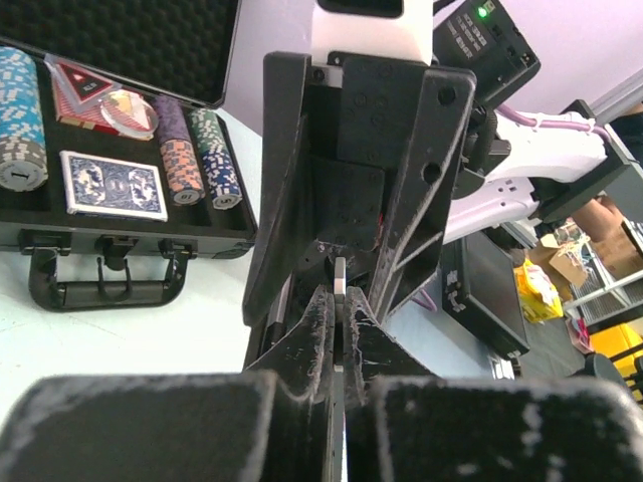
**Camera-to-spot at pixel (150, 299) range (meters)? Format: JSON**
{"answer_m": 0.440}

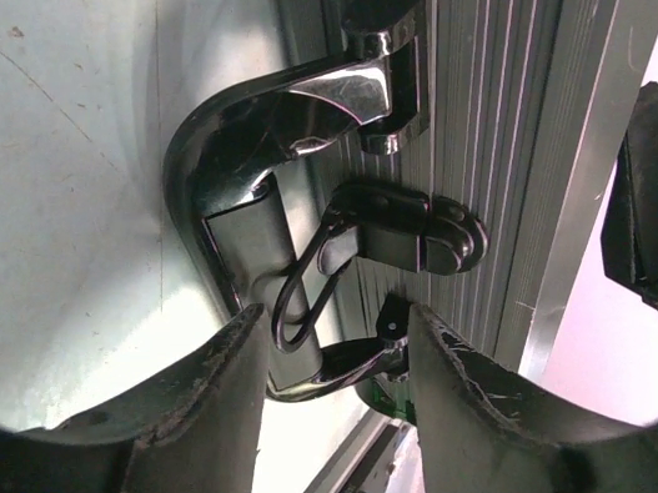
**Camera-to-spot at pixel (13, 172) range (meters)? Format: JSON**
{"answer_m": 0.098}

